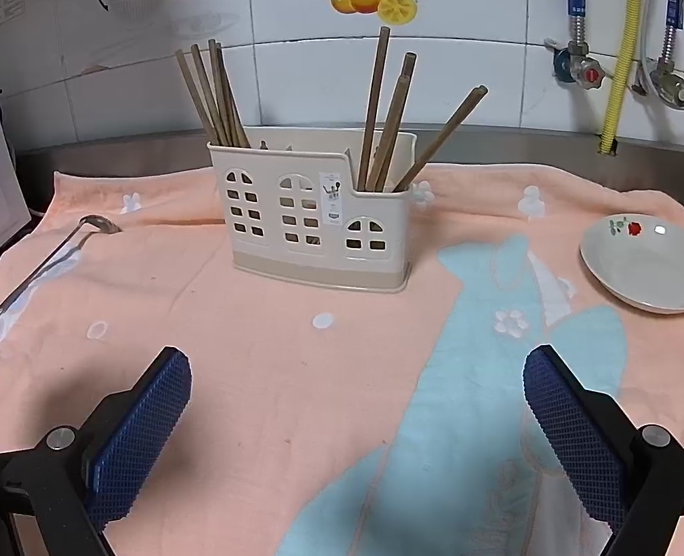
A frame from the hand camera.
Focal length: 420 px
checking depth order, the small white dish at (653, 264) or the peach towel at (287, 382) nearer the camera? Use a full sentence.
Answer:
Comparing the small white dish at (653, 264) and the peach towel at (287, 382), the smaller distance from the camera belongs to the peach towel.
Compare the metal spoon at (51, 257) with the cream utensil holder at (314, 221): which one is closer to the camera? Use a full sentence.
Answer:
Between the metal spoon at (51, 257) and the cream utensil holder at (314, 221), the one closer to the camera is the cream utensil holder.
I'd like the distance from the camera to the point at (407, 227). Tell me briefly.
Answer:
The point at (407, 227) sits 38.2 centimeters from the camera.
